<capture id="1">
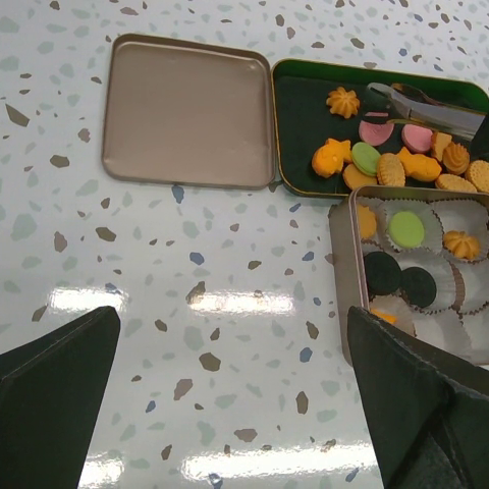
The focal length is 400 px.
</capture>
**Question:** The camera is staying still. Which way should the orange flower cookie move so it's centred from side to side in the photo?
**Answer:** left

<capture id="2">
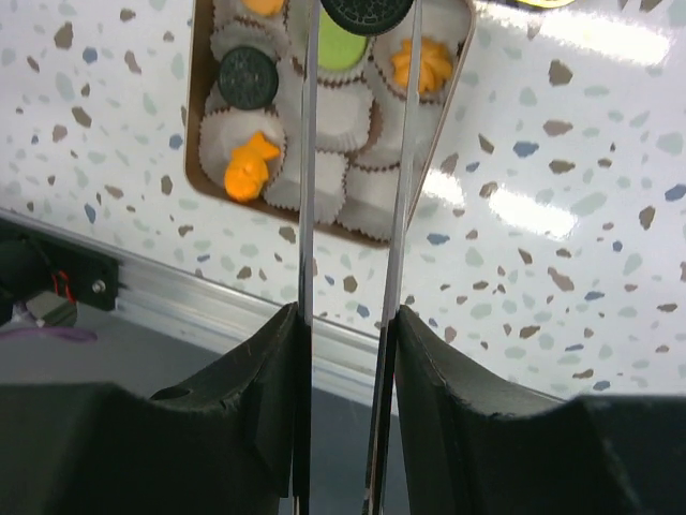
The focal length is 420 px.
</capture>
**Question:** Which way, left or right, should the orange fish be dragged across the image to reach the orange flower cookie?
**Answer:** right

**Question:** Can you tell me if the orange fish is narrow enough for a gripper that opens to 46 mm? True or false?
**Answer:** True

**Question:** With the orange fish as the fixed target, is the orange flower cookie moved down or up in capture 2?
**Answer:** down

